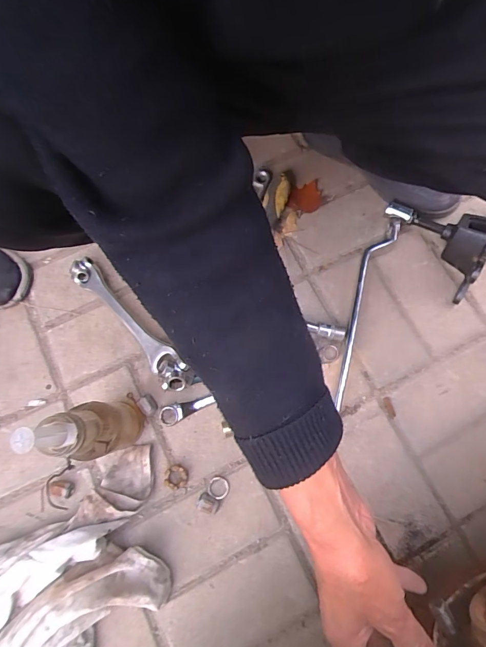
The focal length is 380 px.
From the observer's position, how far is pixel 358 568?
24.7cm

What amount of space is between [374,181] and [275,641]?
0.669m

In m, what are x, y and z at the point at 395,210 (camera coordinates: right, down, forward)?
(0.236, -0.175, 0.592)

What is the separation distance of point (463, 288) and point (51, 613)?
26.21 inches

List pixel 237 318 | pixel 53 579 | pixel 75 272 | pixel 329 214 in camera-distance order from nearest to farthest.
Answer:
pixel 237 318, pixel 53 579, pixel 75 272, pixel 329 214

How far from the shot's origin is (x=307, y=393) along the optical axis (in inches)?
10.05

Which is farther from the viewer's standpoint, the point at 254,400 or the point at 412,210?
the point at 412,210

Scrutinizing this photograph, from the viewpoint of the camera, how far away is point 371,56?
0.310m

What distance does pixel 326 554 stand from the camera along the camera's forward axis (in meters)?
0.255

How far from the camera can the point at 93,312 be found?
1.830ft

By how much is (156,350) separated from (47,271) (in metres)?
0.221

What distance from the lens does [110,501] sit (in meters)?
0.475

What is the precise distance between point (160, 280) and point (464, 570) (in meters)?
0.534

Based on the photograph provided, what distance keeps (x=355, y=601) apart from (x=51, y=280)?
55.7 centimetres

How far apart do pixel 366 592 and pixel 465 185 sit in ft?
1.176

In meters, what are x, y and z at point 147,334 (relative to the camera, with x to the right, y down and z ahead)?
(-0.135, 0.016, 0.538)

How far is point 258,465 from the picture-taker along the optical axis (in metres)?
0.253

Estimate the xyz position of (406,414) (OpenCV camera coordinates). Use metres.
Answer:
(0.227, 0.127, 0.532)

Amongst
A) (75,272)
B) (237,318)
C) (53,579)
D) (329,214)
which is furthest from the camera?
(329,214)

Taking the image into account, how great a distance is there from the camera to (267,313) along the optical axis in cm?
24.7

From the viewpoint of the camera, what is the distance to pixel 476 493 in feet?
1.690

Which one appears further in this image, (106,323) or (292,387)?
(106,323)

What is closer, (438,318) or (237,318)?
(237,318)
